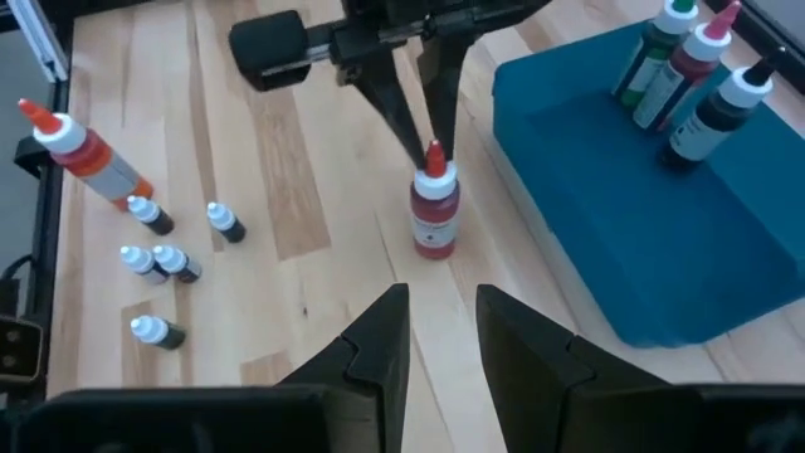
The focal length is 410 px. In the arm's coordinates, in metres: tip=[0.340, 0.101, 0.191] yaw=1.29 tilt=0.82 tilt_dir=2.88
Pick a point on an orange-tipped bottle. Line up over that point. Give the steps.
Orange-tipped bottle: pixel (82, 159)
Going straight down, the gripper lands at: (424, 383)
Gap right in the picture: about -0.258 m
Gap up in the picture: about 0.152 m
Picture right, in the arm's axes = (cos(yaw), sin(yaw)) = (cos(1.29), sin(1.29)) = (0.277, 0.961)
Picture up, in the arm's axes = (-sin(yaw), cos(yaw)) = (-0.961, 0.277)
Move = gap right * picture right + gap up * picture up = -0.258 * (0.277, 0.961) + 0.152 * (-0.961, 0.277) = (-0.218, -0.206) m
New position = tip + move = (0.340, 0.101) + (-0.218, -0.206) = (0.122, -0.105) m
Length of the move = sqrt((-0.218)^2 + (-0.206)^2) = 0.300 m
Lined up before the move (within 0.02 m)? 0.300 >= 0.02, so no
